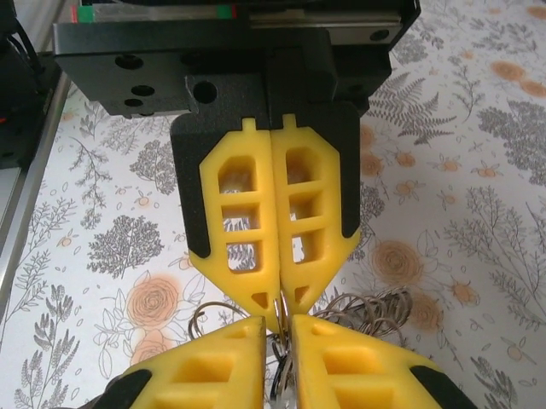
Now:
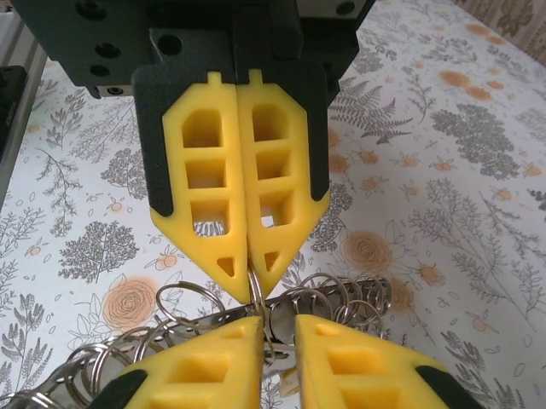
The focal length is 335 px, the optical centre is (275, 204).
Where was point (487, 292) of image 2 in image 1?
[526, 317]
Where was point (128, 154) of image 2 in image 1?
[157, 146]
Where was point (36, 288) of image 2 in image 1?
[66, 279]
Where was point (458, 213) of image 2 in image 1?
[500, 226]
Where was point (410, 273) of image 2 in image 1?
[442, 289]
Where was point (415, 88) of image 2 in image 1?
[461, 81]
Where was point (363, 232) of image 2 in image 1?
[393, 241]
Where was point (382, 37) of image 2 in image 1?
[429, 21]
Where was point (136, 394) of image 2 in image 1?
on the gripper
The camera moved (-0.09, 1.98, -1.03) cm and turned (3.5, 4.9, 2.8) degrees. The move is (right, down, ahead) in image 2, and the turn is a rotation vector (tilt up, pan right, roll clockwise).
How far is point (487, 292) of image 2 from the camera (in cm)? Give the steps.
Same point in image 1: (526, 317)
Lens distortion: small
Without the rotation = (526, 317) rotated by (-3.5, -4.9, -2.8) degrees = (494, 322)
Parallax in y = 322 - 292 = 30 px
Pixels from centre = 322 - 204 = 118 px
Depth = (focal length * move down - pixels from centre * move ahead) / parallax = (335 * 1.98 - 118 * (-1.03)) / 30 = (663.3 - (-121.54)) / 30 = 784.84 / 30 = 26.2 cm
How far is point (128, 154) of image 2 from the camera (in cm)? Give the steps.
Same point in image 1: (157, 146)
Lens distortion: small
Without the rotation = (157, 146) rotated by (-3.5, -4.9, -2.8) degrees = (123, 172)
Parallax in y = 172 - 154 = 18 px
Pixels from centre = 172 - 204 = -32 px
Depth = (focal length * move down - pixels from centre * move ahead) / parallax = (335 * 1.98 - (-32) * (-1.03)) / 18 = (663.3 - 32.96) / 18 = 630.34 / 18 = 35.0 cm
